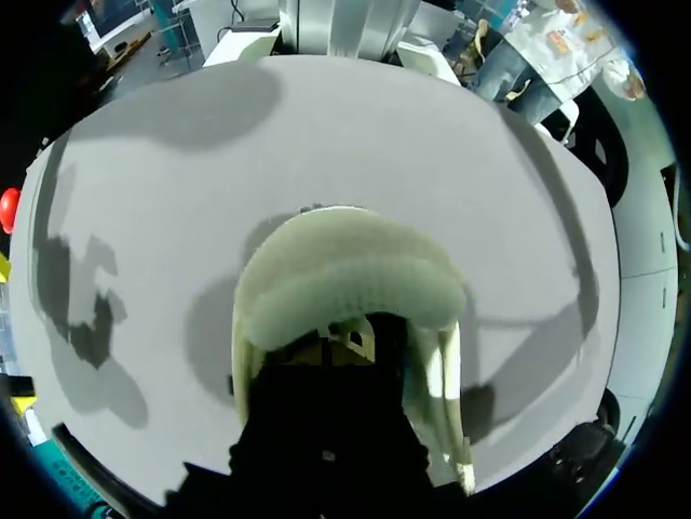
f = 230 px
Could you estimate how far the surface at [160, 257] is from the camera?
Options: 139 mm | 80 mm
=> 139 mm
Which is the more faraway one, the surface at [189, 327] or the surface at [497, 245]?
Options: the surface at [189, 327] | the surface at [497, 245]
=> the surface at [497, 245]
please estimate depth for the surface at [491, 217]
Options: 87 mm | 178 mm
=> 178 mm
